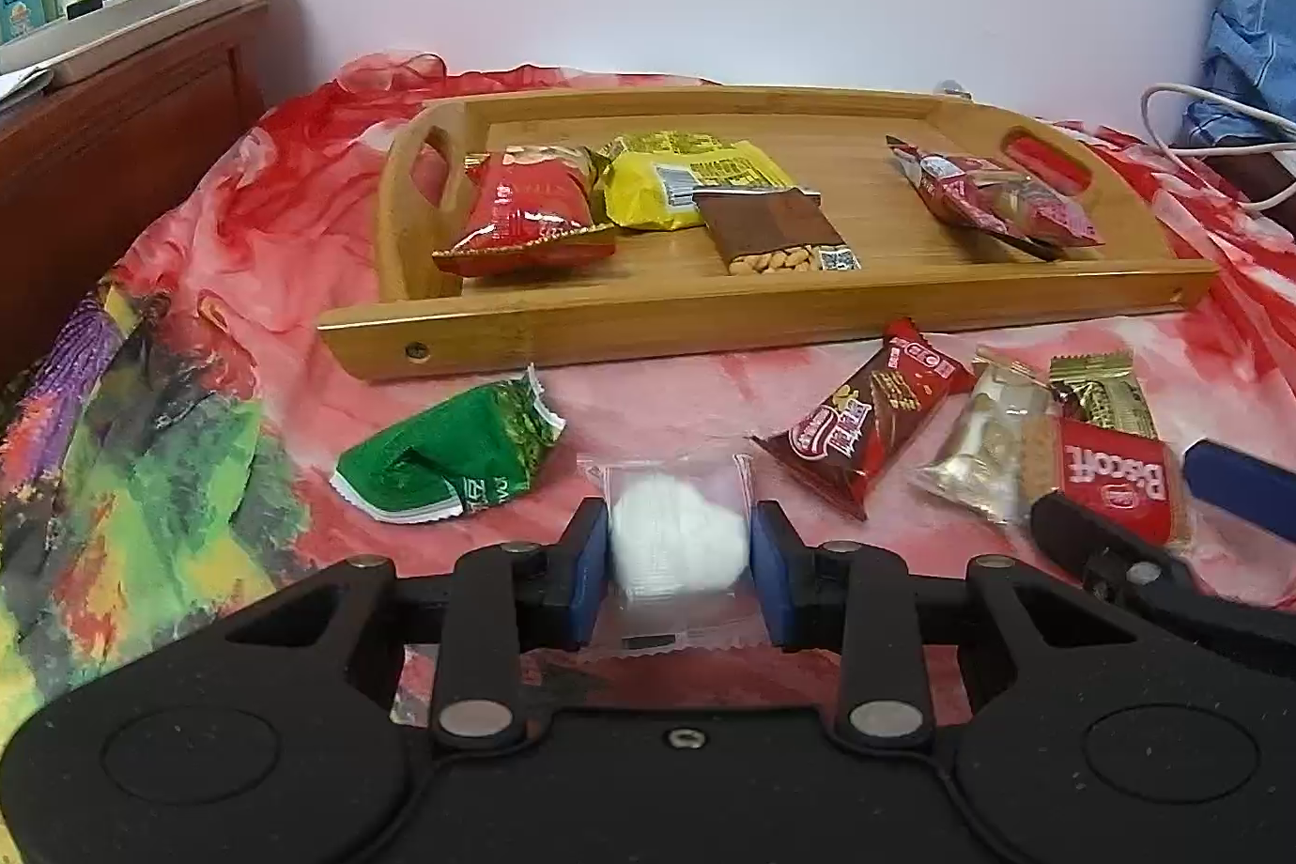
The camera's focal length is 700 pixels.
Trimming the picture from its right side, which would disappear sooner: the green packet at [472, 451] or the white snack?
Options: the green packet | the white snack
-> the white snack
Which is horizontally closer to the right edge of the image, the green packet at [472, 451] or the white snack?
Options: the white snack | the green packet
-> the white snack
